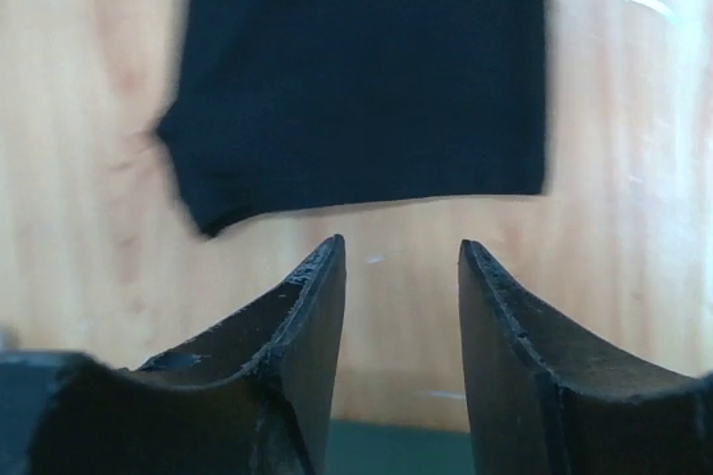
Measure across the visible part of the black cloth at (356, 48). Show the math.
Physical span ≈ 17.1 cm
Edges: (183, 48), (544, 48)
Span in pixels = 544 − 183 = 361 px
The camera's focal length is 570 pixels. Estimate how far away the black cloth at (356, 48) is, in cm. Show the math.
Distance from the camera = focal length × physical span ÷ span in pixels = 570 × 17.1 ÷ 361 = 27.0 cm
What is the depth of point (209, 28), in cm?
27.3
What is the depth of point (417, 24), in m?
0.251
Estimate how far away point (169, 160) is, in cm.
28.0
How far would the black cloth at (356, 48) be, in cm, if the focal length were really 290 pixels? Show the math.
Distance from the camera = focal length × physical span ÷ span in pixels = 290 × 17.1 ÷ 361 = 13.7 cm
